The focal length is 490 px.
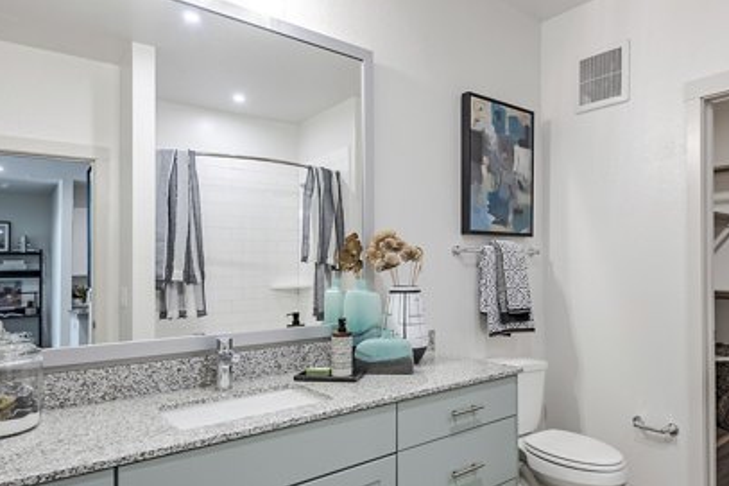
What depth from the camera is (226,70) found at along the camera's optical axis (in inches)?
73.0

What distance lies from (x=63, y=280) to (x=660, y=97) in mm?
2639

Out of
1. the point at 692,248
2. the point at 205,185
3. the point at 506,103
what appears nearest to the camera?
the point at 205,185

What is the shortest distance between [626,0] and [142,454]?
2.90m

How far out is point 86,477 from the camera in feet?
3.47

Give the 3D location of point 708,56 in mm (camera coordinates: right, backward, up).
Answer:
(1616, -2187, 874)

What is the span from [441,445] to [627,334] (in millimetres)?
1397

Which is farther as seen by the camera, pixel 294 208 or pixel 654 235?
pixel 654 235

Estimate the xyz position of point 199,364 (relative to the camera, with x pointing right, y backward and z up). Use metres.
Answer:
(-0.54, -1.70, -0.41)

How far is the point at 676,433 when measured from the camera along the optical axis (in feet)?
7.24

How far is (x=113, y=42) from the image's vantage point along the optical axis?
164 cm

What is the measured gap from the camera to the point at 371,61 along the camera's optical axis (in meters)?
2.15

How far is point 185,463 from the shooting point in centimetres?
117

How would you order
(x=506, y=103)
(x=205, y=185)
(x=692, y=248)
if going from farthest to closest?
1. (x=506, y=103)
2. (x=692, y=248)
3. (x=205, y=185)

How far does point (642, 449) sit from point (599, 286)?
855 millimetres

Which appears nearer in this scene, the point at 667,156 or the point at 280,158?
the point at 280,158

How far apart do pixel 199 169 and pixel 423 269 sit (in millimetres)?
1078

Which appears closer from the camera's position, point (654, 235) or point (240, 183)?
point (240, 183)

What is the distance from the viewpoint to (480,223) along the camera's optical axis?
2514 mm

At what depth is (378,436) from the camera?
1.49 m

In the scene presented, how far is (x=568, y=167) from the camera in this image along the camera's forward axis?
2.77 m

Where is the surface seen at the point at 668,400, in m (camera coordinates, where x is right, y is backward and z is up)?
(1.49, -2.26, -0.77)

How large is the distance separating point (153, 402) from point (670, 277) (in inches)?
89.5
